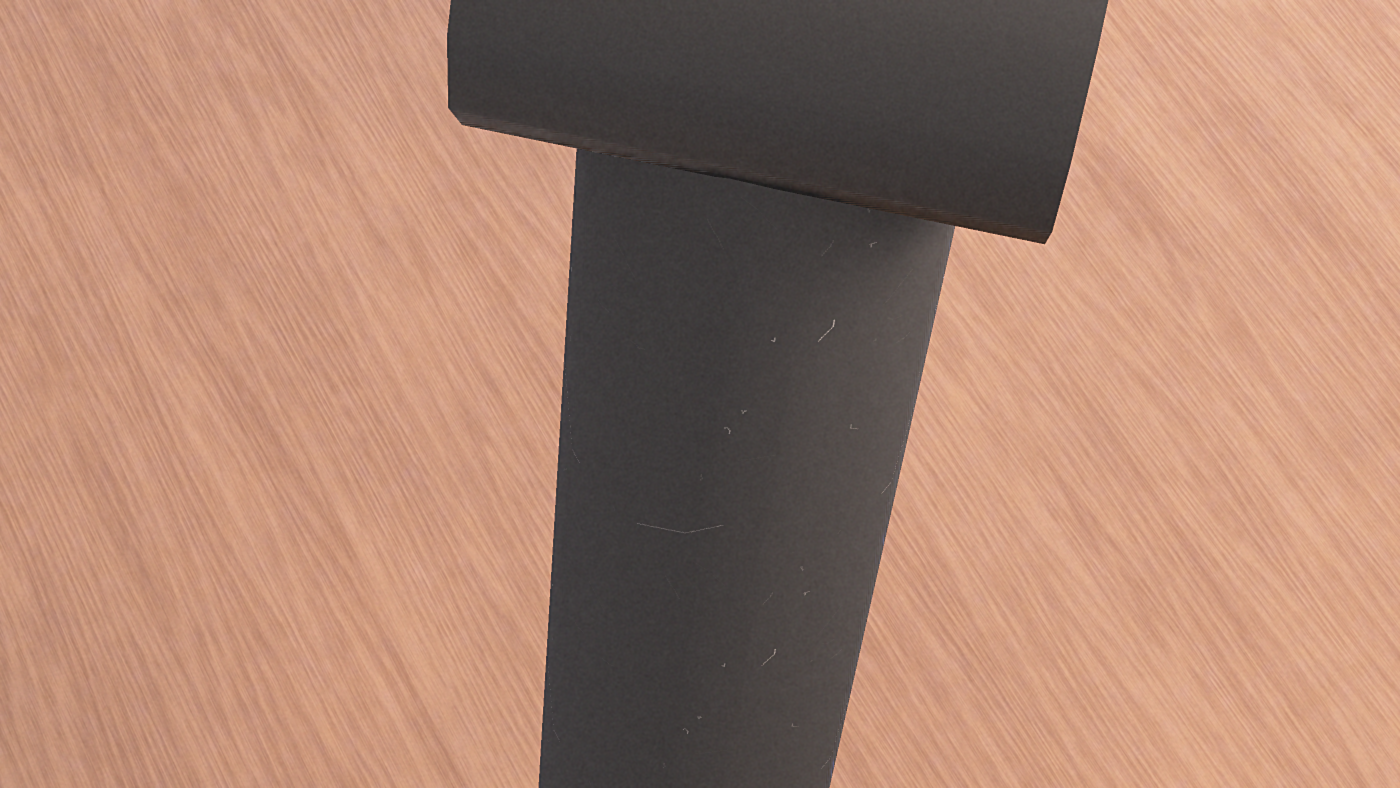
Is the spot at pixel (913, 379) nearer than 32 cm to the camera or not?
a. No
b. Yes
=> a. No
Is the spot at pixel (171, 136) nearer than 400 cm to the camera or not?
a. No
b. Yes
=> b. Yes
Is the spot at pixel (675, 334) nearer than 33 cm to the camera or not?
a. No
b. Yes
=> a. No
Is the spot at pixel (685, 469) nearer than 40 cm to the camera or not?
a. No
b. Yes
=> a. No
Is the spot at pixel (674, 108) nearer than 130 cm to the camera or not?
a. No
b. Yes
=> b. Yes
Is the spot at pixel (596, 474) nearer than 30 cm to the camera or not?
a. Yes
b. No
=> b. No
